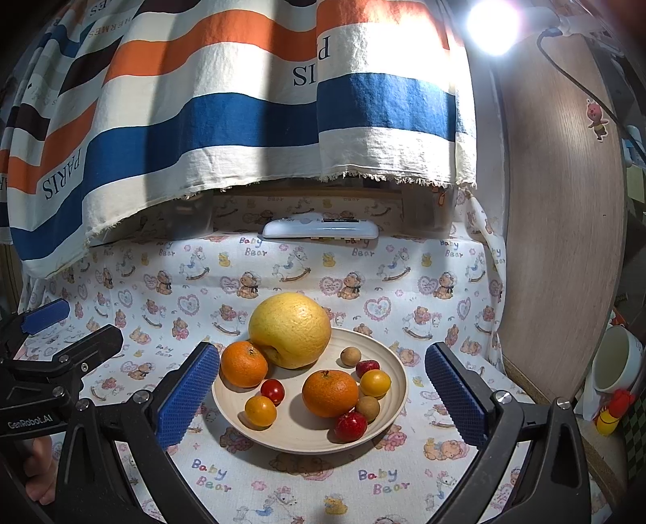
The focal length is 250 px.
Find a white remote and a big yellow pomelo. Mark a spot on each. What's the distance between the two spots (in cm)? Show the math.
White remote: pixel (315, 226), depth ≈ 28.9 cm
Big yellow pomelo: pixel (290, 328), depth ≈ 23.4 cm
Offset in the image plane ≈ 11.0 cm
Depth offset = 28.9 - 23.4 = 5.5 cm
Distance = √(offset in the image plane² + depth offset²) = √(11.0² + 5.5²) = 12.3 cm
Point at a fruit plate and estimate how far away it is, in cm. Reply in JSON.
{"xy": [299, 432], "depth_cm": 18.2}
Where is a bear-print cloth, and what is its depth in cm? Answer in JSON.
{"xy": [400, 290], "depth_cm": 32.0}
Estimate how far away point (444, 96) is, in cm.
19.9
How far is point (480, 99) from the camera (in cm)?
26.8
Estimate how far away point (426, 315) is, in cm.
30.7
